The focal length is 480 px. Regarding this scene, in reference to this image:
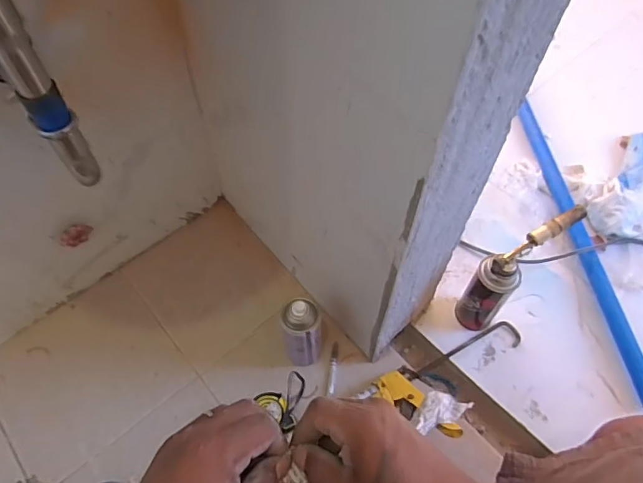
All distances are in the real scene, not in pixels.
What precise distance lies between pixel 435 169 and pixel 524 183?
0.659m

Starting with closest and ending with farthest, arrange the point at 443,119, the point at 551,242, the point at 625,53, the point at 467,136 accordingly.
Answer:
the point at 443,119 → the point at 467,136 → the point at 551,242 → the point at 625,53

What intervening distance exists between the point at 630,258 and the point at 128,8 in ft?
3.226

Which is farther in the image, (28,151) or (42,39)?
(28,151)

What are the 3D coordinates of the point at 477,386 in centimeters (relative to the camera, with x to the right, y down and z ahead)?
(26.4, 24.5, 80.4)

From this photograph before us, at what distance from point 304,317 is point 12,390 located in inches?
21.29

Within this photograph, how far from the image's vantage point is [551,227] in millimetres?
687

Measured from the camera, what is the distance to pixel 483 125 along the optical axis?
0.453m

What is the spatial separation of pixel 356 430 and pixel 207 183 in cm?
74.6

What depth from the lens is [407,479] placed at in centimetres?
29.8

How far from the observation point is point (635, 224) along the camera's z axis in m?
0.965

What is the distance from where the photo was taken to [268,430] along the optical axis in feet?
1.060

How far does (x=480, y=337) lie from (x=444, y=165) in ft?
1.638

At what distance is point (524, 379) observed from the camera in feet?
2.690

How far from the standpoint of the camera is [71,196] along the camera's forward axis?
0.750 m

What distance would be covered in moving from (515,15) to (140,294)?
0.811 m

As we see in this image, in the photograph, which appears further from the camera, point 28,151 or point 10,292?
point 10,292

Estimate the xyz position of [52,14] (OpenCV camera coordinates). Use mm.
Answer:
(-327, -276, 578)

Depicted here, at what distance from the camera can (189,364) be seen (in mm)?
851

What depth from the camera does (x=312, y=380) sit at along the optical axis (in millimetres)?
832

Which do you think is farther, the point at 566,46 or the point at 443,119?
the point at 566,46

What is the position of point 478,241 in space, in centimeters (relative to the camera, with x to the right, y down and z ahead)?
(31.6, -0.1, 95.7)

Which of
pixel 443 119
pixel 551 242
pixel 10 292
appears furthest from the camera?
pixel 551 242
